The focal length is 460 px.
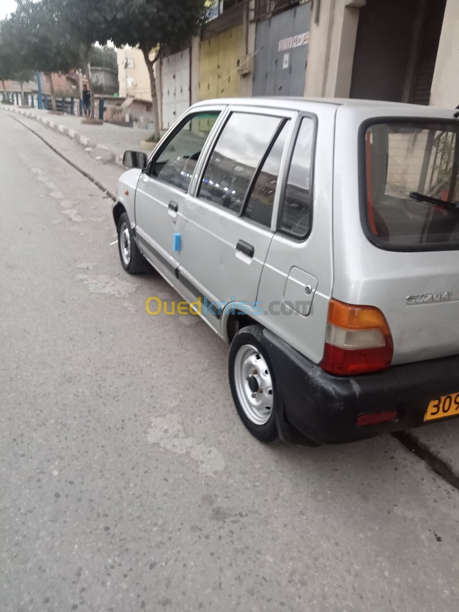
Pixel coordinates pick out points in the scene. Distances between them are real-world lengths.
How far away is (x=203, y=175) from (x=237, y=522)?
2122mm

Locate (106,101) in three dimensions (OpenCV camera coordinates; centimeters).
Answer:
(-862, -1439, 3266)

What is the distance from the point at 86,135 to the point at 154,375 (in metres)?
15.1

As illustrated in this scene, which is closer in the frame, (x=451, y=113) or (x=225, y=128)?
(x=451, y=113)

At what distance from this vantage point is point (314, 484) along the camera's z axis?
239 cm

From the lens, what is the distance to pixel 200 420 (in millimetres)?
2809

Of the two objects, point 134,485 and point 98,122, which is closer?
point 134,485

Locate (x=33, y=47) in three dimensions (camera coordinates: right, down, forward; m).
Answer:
(-9.56, -12.56, 22.62)

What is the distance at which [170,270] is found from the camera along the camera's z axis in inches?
145

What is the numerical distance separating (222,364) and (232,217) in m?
1.22

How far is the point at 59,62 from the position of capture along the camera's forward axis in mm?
24219

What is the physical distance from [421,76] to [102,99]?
22258mm

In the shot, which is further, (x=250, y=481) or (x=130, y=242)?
(x=130, y=242)

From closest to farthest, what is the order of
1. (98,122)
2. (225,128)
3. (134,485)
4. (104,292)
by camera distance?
1. (134,485)
2. (225,128)
3. (104,292)
4. (98,122)

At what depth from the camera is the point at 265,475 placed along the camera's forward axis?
7.95 ft

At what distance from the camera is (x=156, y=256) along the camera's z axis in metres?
3.94

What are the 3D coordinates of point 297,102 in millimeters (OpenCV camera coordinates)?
(343, -1029, 2355)

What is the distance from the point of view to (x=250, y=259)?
2451mm

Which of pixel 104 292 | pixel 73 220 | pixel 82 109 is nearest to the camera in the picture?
pixel 104 292

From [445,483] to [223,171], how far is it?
2.18m

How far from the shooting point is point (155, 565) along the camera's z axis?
191 centimetres

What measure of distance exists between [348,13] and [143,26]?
6020 millimetres

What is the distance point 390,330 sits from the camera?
1924mm
